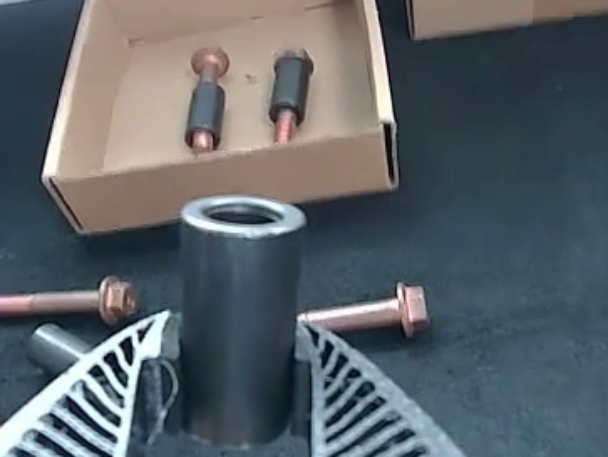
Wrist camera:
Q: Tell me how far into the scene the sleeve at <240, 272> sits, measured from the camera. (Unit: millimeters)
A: The sleeve at <240, 272> sits about 117 mm away.
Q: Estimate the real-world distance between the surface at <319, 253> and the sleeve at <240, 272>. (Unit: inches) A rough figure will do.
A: I get 9 in.
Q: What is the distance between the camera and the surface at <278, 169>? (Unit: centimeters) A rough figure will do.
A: Roughly 33 cm.
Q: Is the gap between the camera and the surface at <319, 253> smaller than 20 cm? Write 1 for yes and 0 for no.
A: 0
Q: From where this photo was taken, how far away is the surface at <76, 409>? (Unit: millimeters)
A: About 106 mm from the camera.
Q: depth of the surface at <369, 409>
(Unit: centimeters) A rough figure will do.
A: About 11 cm.
